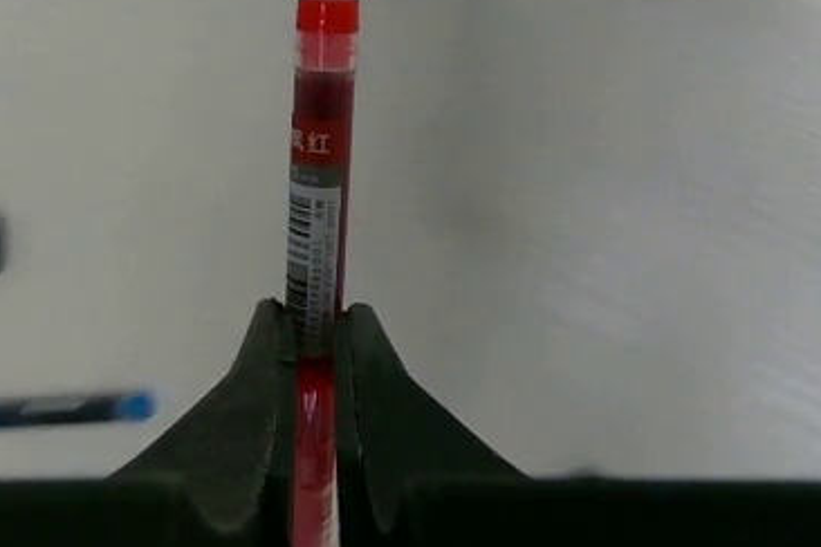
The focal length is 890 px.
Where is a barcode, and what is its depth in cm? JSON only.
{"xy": [310, 288], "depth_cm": 14.2}
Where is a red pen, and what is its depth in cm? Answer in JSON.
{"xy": [321, 137], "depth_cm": 13.4}
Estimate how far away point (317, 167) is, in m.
0.14
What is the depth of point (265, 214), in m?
0.28
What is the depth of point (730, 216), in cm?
22.0
